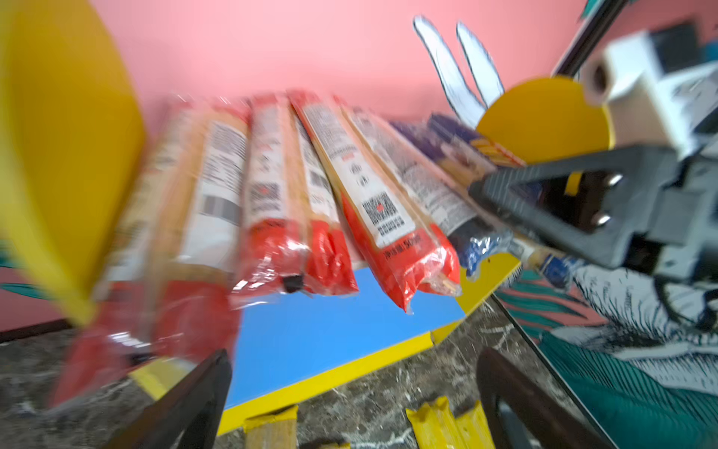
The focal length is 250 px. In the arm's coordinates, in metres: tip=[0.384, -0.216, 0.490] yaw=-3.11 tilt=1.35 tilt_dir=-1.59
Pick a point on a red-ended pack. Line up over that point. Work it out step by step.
Red-ended pack: pixel (402, 250)
Going straight down, the gripper lands at: (334, 397)
Offset right in the image ≈ 0.044 m
Offset up in the image ≈ 0.088 m
Image right, in the arm's axes = (cos(yaw), sin(yaw)) = (cos(-3.11), sin(-3.11)) = (-1.000, -0.032)
Image up, in the arm's axes = (-sin(yaw), cos(yaw)) = (0.032, -1.000)
Move = offset right × image right + offset up × image up = 0.044 × (-1.000, -0.032) + 0.088 × (0.032, -1.000) = (-0.041, -0.089) m
Goal = tip + move = (0.384, -0.216) + (-0.041, -0.089) = (0.343, -0.305) m
Length of the move = √((-0.041)² + (-0.089)²) = 0.098 m
Already lined up (within 0.02 m)? 0.098 ≥ 0.02, so no
